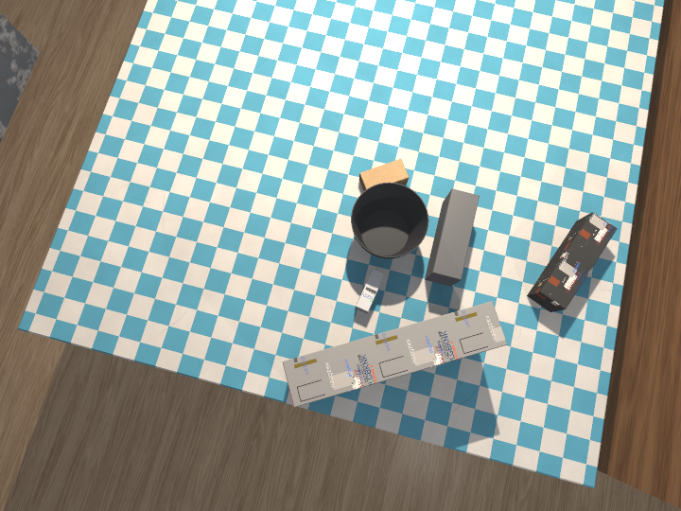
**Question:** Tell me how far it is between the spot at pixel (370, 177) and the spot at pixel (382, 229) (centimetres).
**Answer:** 7.1

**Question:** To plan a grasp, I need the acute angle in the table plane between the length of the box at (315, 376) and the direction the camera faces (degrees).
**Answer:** 75

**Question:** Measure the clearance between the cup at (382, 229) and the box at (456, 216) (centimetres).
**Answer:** 2.0

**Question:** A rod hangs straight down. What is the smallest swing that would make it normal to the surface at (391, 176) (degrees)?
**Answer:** 1

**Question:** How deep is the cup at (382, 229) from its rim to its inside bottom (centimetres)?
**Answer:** 6.5

